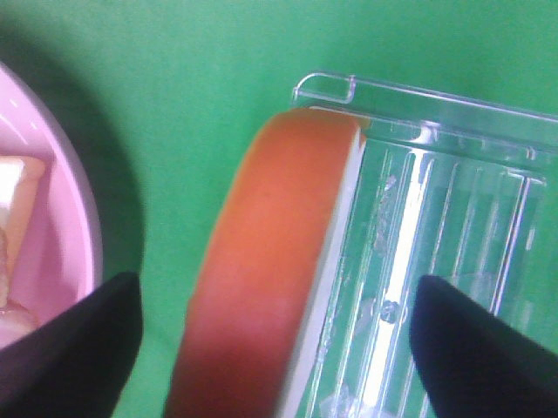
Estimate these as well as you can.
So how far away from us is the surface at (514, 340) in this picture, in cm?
~8.7 cm.
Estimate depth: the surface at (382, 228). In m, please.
~0.210 m.
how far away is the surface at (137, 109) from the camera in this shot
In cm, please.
~20.3 cm.
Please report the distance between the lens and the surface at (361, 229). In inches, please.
~8.3 in.
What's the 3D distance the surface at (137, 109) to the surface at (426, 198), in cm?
~14.3 cm.
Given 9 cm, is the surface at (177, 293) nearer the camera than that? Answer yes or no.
No.
